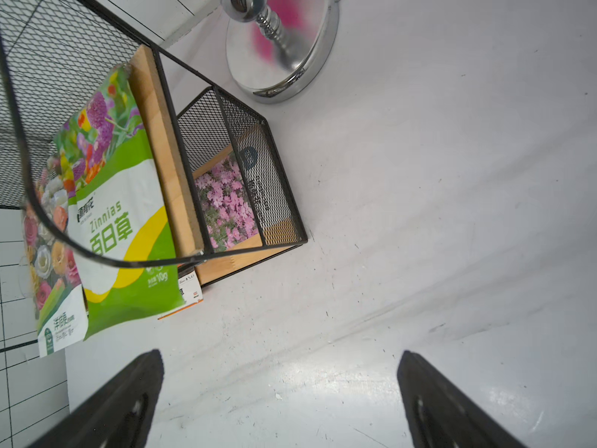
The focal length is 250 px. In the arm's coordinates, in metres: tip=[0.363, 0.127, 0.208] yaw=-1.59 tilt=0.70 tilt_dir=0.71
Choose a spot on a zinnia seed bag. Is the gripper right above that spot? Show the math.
Zinnia seed bag: at (118, 224)
Where the gripper would land: (373, 283)
Error right in the picture ~ -0.147 m
Error up in the picture ~ 0.053 m
Picture right, in the arm's axes = (cos(yaw), sin(yaw)) = (cos(-1.59), sin(-1.59)) = (-0.019, -1.000)
Picture up, in the arm's axes = (-sin(yaw), cos(yaw)) = (1.000, -0.019)
Move = error right * picture right + error up * picture up = -0.147 * (-0.019, -1.000) + 0.053 * (1.000, -0.019) = (0.056, 0.146) m
Target = tip + move = (0.363, 0.127) + (0.056, 0.146) = (0.419, 0.273) m
Length of the move = sqrt(0.056**2 + 0.146**2) = 0.156 m
Lined up (within 0.02 m)? 0.156 >= 0.02, so no
